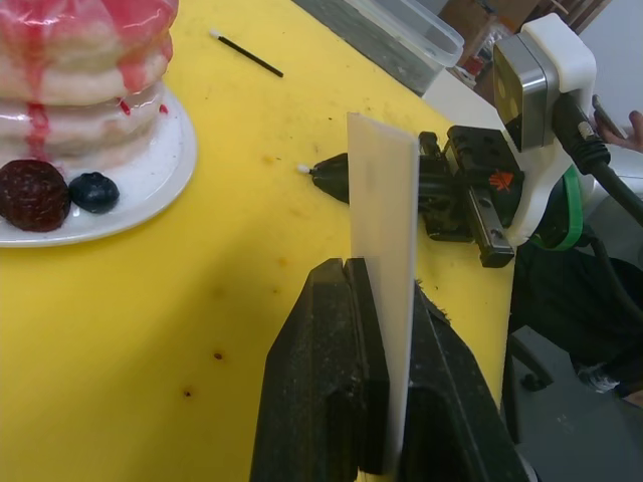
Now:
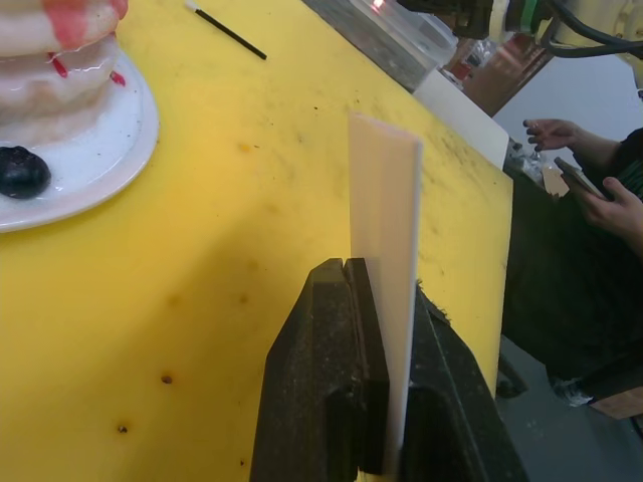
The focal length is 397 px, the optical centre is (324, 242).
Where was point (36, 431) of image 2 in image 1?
[126, 390]
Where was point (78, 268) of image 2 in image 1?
[143, 267]
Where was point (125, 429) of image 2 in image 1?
[188, 391]
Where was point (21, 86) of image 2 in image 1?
[97, 125]
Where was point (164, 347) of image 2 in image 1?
[213, 329]
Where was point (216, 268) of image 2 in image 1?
[251, 265]
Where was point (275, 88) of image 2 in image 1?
[293, 103]
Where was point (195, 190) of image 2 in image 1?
[229, 199]
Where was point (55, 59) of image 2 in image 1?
[122, 101]
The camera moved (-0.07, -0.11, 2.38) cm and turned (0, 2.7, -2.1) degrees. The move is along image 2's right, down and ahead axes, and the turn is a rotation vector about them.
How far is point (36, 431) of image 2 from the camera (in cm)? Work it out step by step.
In image 1: (126, 390)
Lens distortion: small
Corrected for the turn = (126, 390) rotated by (0, -2.7, 2.1) degrees = (97, 386)
Parallax in x = 97 - 36 = 61 px
Pixels from centre = 97 - 324 = -227 px
Depth = (focal length × move right - pixels from centre × move ahead) / parallax = (397 × (-0.07) - (-227) × 2.38) / 61 = (-27.79 - (-540.26)) / 61 = 512.47 / 61 = 8.4 cm
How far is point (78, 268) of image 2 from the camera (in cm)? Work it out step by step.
In image 1: (143, 267)
Lens distortion: small
Corrected for the turn = (143, 267) rotated by (0, -2.7, 2.1) degrees = (119, 260)
Parallax in x = 119 - 78 = 41 px
Pixels from centre = 119 - 324 = -205 px
Depth = (focal length × move right - pixels from centre × move ahead) / parallax = (397 × (-0.07) - (-205) × 2.38) / 41 = (-27.79 - (-487.9)) / 41 = 460.11 / 41 = 11.2 cm
